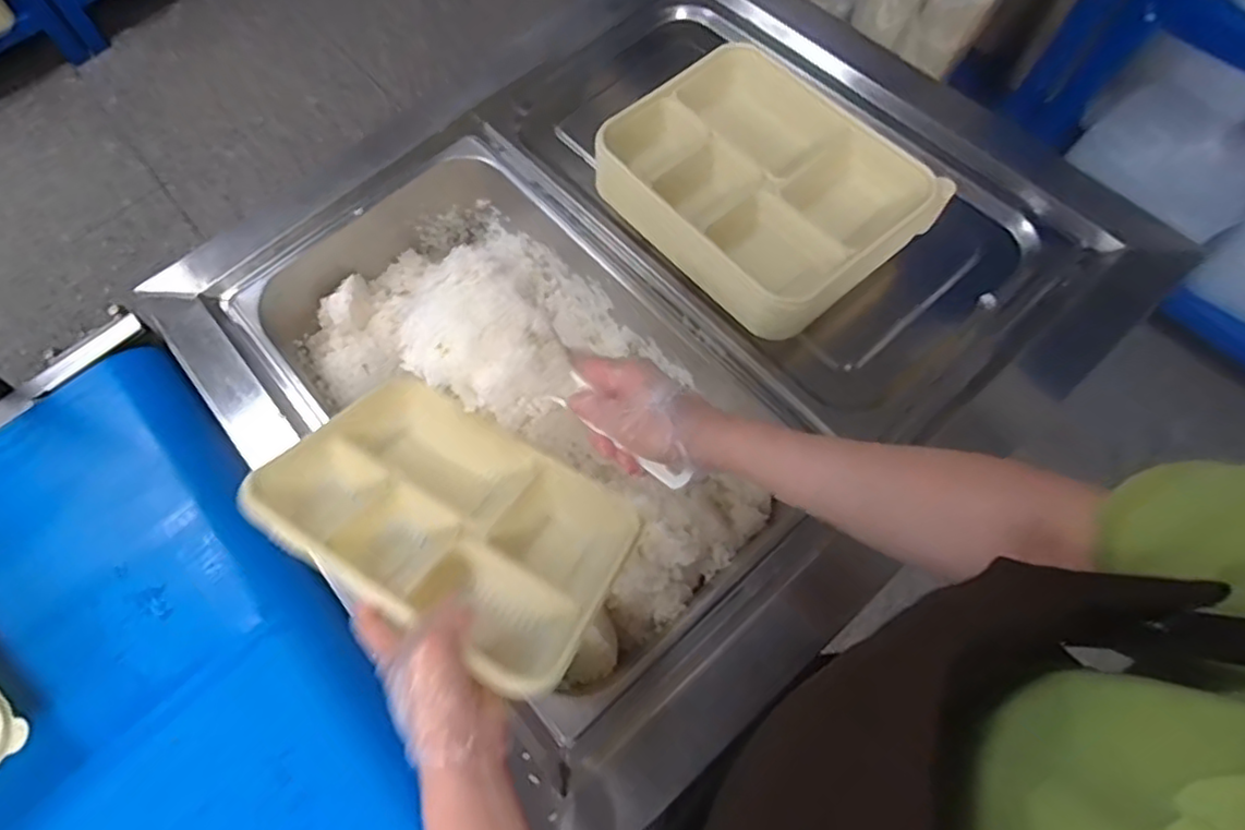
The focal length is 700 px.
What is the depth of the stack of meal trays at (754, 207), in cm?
65.2
